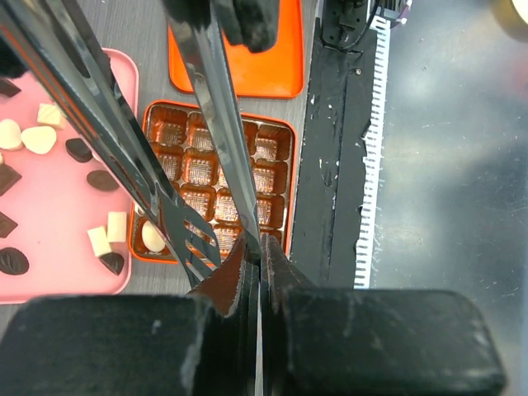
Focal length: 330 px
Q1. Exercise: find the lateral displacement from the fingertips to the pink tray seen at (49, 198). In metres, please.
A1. 0.250 m to the left

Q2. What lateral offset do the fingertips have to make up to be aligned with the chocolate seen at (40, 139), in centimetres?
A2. 25.2 cm to the left

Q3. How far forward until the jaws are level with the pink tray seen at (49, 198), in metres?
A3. about 0.165 m

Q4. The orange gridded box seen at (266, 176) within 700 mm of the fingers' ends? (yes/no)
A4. yes

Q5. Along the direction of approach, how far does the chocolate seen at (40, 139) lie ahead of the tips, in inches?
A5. about 8.2 in

